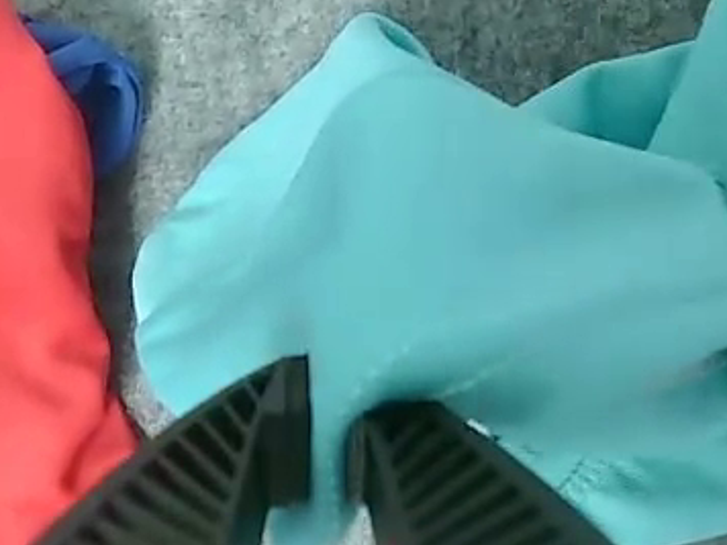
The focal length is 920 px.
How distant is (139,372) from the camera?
268 millimetres

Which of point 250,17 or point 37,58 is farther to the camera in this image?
point 250,17

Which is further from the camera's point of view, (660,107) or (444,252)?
(660,107)

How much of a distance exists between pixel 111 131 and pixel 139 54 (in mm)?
25

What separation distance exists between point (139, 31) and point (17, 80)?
0.05m

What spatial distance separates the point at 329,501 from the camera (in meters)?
0.13

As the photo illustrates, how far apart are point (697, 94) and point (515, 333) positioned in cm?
10.6

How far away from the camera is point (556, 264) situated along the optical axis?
0.455 feet

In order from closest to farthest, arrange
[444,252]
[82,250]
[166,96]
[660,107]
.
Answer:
[444,252]
[660,107]
[82,250]
[166,96]

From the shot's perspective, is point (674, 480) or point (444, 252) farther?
point (674, 480)

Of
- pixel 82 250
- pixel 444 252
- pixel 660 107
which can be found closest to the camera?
pixel 444 252

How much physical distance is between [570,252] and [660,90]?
0.10 metres

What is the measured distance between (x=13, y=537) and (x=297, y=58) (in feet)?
0.51

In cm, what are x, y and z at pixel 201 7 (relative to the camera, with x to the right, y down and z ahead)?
(-4.6, -7.5, 25.6)

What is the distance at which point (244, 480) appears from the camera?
108 mm

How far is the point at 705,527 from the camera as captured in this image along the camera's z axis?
23.4 cm

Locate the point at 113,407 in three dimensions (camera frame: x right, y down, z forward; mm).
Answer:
(-71, 38, 265)

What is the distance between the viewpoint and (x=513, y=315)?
0.14 m

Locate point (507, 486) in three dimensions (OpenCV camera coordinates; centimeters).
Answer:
(1.6, 2.4, 10.4)

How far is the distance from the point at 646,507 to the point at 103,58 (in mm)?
179

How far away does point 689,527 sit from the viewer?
0.765 ft

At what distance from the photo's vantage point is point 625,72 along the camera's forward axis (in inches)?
8.53

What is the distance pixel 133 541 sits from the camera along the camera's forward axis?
0.09 meters
